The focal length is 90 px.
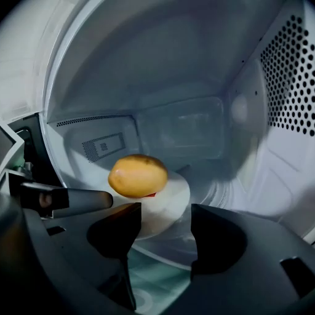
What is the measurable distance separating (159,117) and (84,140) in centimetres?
19.8

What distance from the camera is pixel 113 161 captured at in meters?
0.246

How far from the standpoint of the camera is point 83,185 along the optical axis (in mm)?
170

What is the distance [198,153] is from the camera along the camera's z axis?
0.237 meters

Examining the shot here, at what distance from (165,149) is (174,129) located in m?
0.072

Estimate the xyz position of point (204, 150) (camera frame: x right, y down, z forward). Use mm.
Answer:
(122, -19, 226)

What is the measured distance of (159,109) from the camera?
24.1 cm

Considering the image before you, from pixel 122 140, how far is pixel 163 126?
0.131 meters

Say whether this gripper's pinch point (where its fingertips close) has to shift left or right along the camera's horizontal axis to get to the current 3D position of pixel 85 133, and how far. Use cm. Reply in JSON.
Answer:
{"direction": "left", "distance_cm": 17.0}

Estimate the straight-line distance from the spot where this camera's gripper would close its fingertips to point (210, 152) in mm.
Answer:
185

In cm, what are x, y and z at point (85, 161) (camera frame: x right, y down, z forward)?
(-16.5, 0.9, 18.8)

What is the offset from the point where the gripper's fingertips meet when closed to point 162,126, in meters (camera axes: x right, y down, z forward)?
(0.009, -0.142, 0.152)

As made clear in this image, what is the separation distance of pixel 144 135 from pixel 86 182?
21.0 cm

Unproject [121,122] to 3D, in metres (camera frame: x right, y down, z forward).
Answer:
(-0.109, -0.102, 0.259)

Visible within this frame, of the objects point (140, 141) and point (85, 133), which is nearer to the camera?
point (85, 133)

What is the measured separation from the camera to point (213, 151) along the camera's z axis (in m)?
0.213

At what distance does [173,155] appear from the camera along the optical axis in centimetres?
27.6

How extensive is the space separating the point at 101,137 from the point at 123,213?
0.215m

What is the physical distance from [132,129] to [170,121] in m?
0.124

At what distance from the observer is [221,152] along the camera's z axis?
0.201 metres

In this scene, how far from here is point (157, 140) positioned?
0.928 feet

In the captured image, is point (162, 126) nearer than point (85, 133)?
No

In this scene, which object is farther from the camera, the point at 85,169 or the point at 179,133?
the point at 179,133

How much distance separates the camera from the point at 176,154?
10.68 inches
